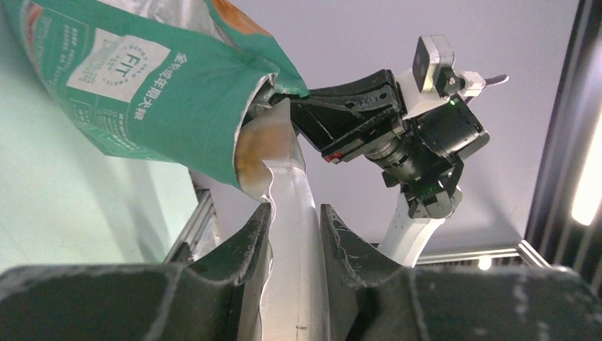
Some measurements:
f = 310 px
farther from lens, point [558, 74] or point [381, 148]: point [558, 74]
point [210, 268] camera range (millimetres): 71
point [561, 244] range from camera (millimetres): 2285
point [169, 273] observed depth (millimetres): 37
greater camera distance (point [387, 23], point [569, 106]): point [569, 106]
